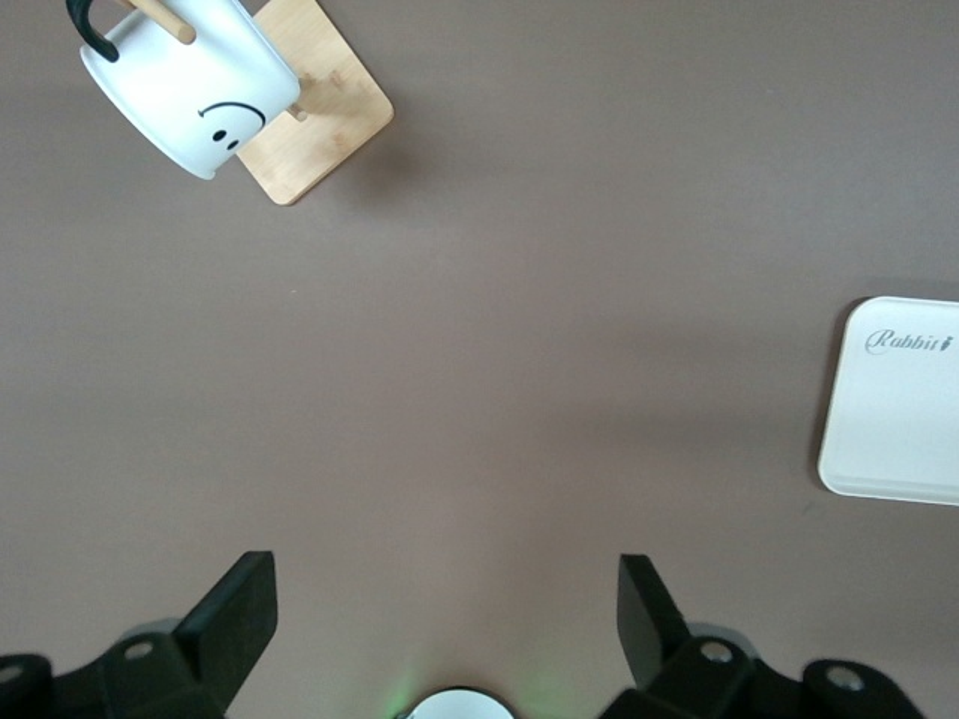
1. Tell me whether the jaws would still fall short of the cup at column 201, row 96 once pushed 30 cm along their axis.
no
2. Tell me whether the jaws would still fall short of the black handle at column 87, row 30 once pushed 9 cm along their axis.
yes
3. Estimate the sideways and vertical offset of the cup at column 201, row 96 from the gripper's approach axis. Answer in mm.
The sideways and vertical offset from the gripper's axis to the cup at column 201, row 96 is 153 mm to the left and 202 mm up.
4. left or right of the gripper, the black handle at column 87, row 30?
Left!
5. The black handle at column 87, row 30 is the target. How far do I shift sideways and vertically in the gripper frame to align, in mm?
Move the gripper 199 mm to the left and 226 mm up.
